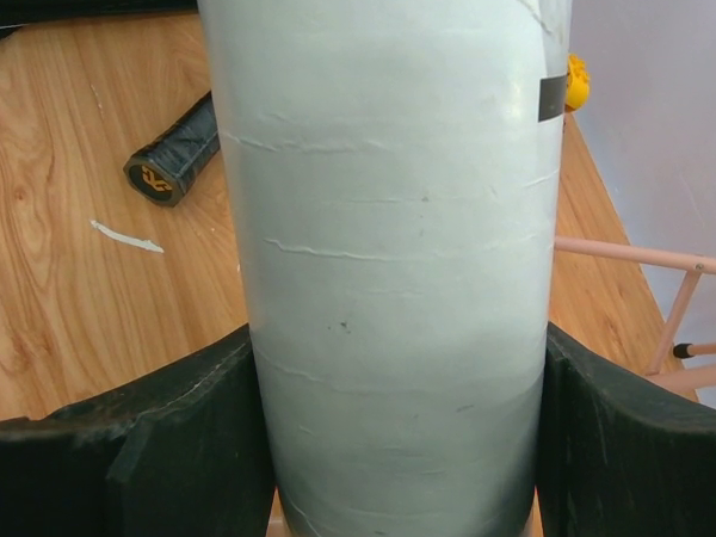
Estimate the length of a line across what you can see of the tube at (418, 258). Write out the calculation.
Actual size ≈ 5.3 cm
Edge pixels: (240, 258), (551, 258)
Size in the image = 551 − 240 = 311 px
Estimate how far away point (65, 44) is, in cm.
25.6
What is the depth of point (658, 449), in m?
0.055
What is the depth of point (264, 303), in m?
0.084
